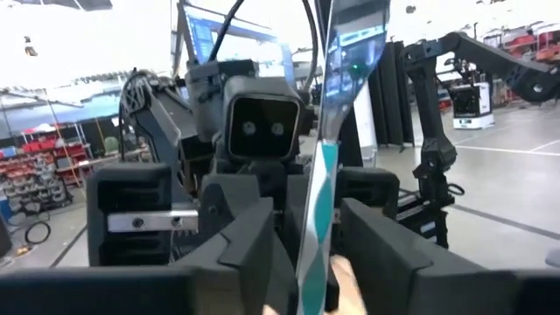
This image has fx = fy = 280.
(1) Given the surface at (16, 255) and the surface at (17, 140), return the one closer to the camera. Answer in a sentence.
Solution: The surface at (16, 255) is closest.
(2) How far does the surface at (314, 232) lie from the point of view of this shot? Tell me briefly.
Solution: Roughly 0.10 m from the viewpoint.
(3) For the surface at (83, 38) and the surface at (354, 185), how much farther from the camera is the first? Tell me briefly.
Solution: 4.24 m more distance.
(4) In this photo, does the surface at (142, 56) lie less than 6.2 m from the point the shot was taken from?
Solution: yes
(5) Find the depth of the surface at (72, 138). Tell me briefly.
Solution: Roughly 4.42 m.
